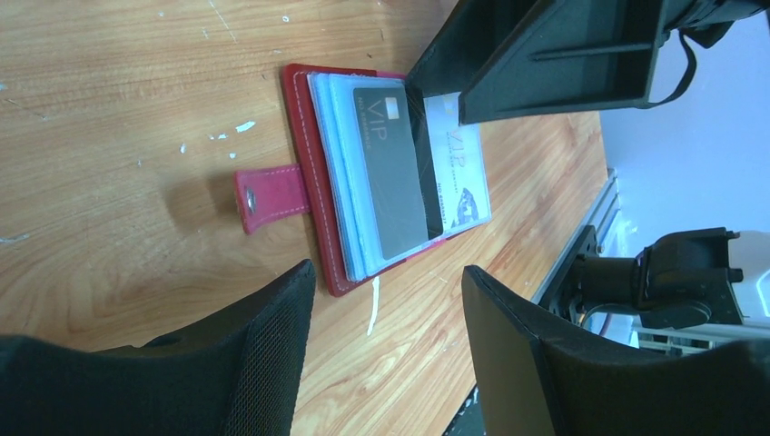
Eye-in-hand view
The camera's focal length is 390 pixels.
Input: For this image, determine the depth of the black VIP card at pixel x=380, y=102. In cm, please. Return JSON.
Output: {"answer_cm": 19.7}
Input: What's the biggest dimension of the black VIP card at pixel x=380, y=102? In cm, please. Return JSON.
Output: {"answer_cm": 8.4}
